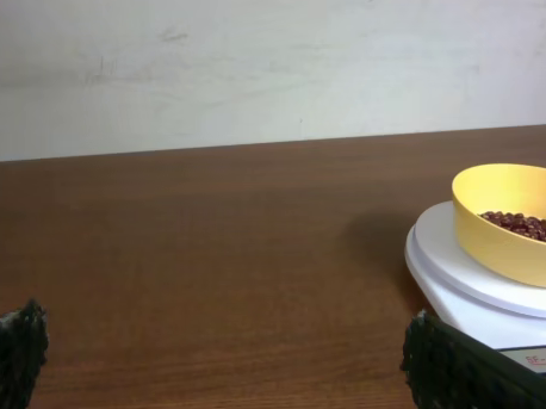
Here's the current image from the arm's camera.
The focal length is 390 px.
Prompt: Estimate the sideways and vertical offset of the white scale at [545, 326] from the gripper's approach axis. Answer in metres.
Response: Aligning the claw with the white scale at [545, 326] in the end effector's frame takes 0.216 metres to the right and 0.125 metres down.

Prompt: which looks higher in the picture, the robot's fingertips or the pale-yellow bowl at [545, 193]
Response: The pale-yellow bowl at [545, 193] is higher in the picture.

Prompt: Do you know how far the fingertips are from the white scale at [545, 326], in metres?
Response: That's about 0.280 metres.

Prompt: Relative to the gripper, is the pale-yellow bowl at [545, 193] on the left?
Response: No.

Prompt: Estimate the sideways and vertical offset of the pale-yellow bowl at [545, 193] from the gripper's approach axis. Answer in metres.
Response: Shift 0.267 metres to the right and 0.071 metres down.

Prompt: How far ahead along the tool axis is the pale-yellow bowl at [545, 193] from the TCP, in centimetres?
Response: It's 22.3 centimetres.

